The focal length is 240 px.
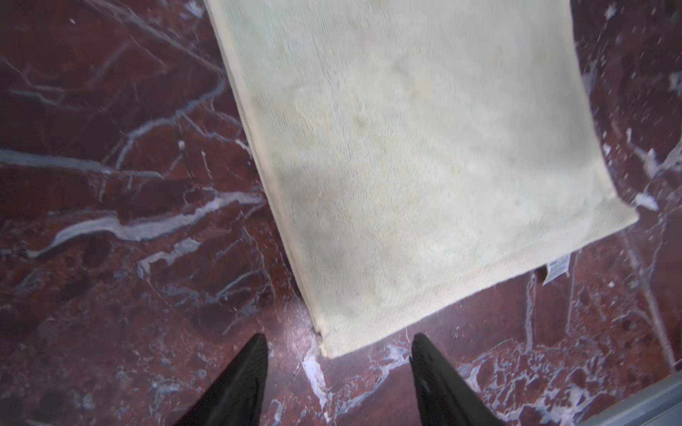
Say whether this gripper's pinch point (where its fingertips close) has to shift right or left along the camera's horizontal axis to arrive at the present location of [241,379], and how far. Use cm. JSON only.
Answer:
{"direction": "left", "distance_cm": 2.9}

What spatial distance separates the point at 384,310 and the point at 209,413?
4.90 inches

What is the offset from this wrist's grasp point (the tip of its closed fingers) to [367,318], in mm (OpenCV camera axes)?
(19, 17, 69)

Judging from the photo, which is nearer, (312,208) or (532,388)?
(312,208)

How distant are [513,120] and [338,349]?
0.203 m

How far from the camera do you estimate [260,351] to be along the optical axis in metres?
0.089

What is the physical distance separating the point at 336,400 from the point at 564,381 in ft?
0.627

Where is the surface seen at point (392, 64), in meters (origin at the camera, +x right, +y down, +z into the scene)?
(0.036, -0.095, 0.165)

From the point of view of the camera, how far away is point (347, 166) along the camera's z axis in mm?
158

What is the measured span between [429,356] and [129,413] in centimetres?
17.8

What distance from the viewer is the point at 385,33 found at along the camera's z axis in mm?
164

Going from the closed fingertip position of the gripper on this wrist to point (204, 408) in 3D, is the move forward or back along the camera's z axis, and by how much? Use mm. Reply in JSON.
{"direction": "back", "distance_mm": 32}

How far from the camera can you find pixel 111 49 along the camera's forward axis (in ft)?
0.457

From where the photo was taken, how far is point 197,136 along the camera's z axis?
0.147 m

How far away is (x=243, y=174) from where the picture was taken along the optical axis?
15.2 cm

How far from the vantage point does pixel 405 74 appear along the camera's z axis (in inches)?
6.53

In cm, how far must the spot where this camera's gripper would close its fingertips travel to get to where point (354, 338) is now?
7.5

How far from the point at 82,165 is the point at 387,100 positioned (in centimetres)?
18.7

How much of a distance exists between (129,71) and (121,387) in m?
0.173

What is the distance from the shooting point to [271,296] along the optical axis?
15.5 centimetres

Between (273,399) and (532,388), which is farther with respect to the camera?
(532,388)

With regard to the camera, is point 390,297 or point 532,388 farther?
point 532,388

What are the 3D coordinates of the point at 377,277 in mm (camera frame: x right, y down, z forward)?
(26, 42, 165)

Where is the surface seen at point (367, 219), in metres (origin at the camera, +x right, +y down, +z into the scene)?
(0.018, 0.005, 0.162)

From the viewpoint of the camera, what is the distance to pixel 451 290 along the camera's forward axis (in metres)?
0.174
